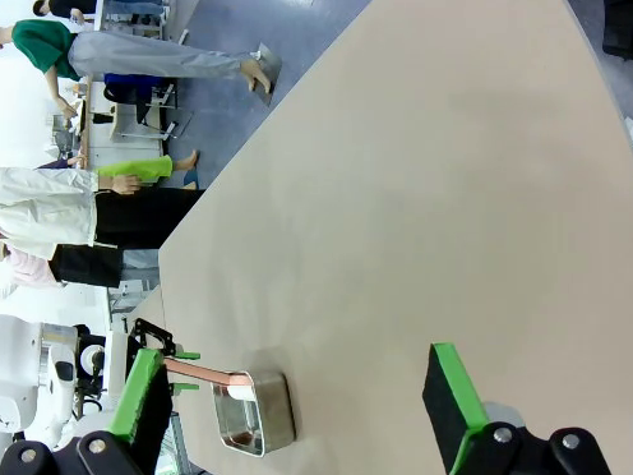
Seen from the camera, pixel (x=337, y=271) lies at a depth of 52.8cm.
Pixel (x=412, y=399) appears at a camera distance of 42.5cm.
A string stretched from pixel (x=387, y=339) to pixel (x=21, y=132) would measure 541.5cm.
